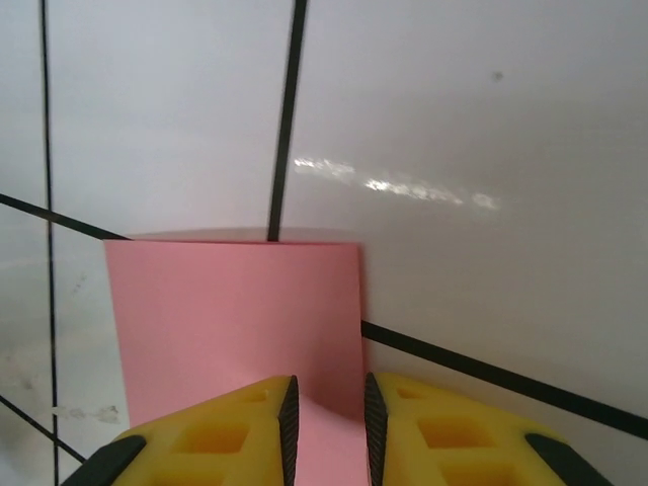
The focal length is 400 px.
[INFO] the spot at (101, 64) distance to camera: 0.122 m
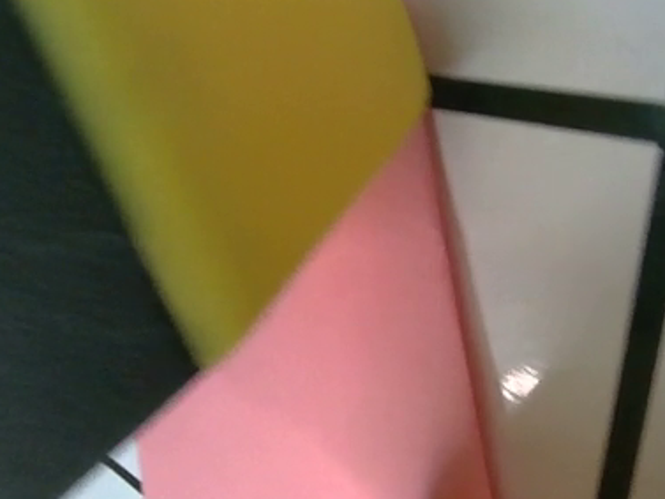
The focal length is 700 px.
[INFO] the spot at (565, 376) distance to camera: 0.078 m
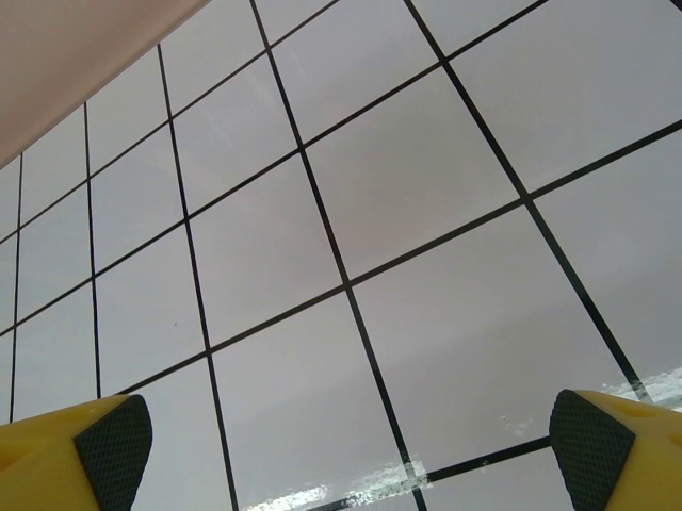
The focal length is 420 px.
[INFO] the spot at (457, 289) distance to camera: 0.204 m
